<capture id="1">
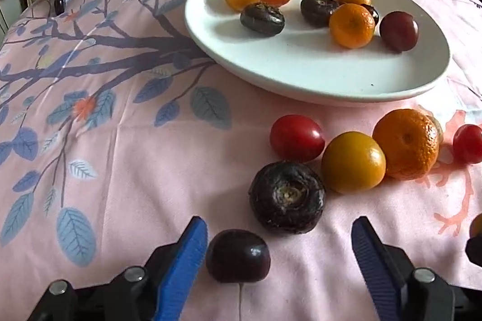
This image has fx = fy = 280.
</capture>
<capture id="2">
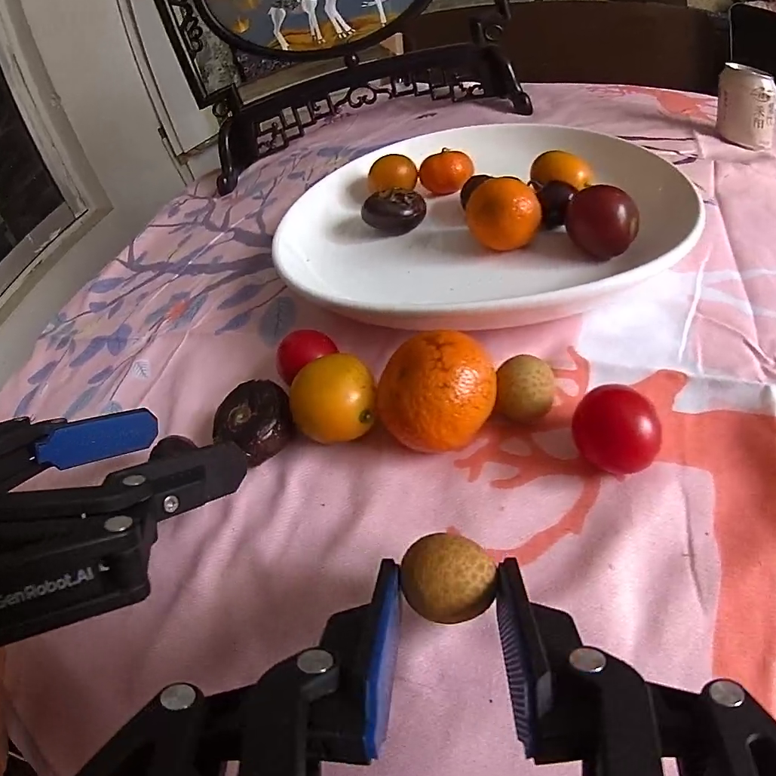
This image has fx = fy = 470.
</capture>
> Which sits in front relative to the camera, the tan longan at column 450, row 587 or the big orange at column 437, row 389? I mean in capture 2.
The tan longan
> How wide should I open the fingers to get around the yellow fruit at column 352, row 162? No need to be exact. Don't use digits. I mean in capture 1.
Four centimetres
